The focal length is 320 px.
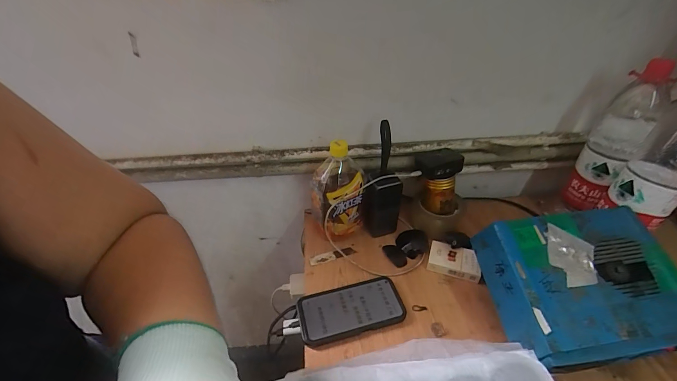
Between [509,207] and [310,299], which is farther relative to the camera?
[509,207]

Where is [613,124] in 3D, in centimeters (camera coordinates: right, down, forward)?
(48.8, -11.7, 57.2)

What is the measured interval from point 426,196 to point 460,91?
0.203 metres

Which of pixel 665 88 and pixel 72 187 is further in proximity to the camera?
pixel 665 88

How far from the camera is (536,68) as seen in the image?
565mm

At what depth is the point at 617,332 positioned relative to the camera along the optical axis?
39.7 cm

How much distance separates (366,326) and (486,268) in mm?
208

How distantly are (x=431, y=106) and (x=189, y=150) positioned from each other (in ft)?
1.534

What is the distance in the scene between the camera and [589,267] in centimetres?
44.8

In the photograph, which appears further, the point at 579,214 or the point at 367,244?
the point at 367,244

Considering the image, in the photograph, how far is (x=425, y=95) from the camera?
1.917 feet

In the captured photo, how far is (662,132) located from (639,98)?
6.5 cm

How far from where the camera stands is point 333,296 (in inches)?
21.10

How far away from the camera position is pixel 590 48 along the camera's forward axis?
1.818 feet

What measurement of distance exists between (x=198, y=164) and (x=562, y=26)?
64.4 cm

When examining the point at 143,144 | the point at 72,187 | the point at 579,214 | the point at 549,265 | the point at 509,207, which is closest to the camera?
the point at 72,187

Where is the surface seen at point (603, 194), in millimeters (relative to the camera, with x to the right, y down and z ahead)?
(497, 7, 604)

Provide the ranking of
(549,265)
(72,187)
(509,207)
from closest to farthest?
(72,187) < (549,265) < (509,207)

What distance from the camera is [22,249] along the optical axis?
0.711 feet

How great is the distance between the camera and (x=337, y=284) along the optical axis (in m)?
0.571

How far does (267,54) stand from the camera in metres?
0.510

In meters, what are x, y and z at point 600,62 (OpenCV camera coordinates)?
(0.480, -0.234, 0.588)

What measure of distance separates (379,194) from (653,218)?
0.439 m
